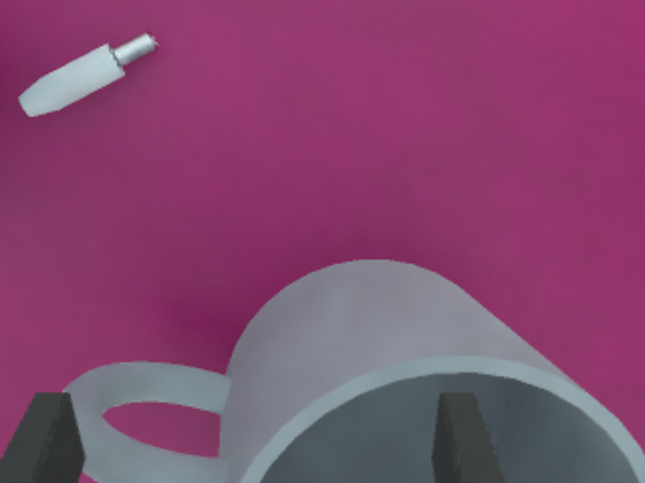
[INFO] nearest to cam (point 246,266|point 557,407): point 557,407
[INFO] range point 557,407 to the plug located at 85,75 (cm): 13.8
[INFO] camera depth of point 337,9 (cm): 20.1
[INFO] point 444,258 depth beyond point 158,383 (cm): 3.0
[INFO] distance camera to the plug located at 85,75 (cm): 18.9
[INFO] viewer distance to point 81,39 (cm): 19.6
